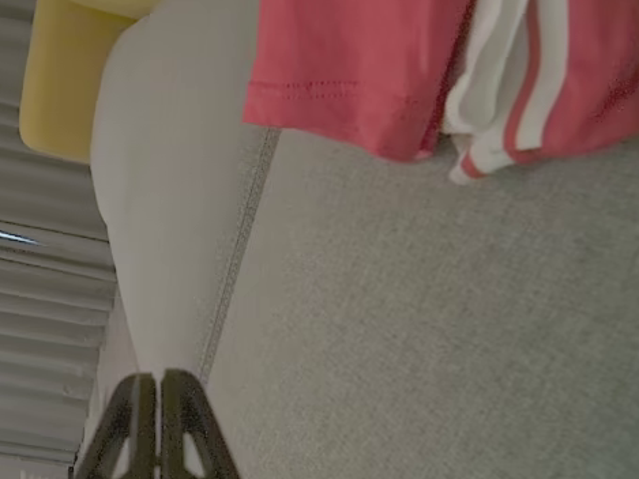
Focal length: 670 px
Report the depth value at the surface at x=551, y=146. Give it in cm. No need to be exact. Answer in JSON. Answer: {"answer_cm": 18}
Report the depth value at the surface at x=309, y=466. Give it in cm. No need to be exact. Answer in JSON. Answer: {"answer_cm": 26}
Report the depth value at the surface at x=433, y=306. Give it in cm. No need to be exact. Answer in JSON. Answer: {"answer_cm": 22}
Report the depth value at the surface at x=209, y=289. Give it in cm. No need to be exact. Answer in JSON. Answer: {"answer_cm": 61}
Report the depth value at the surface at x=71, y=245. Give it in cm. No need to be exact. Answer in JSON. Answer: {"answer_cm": 359}
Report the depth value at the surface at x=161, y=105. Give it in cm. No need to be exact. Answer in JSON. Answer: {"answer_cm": 94}
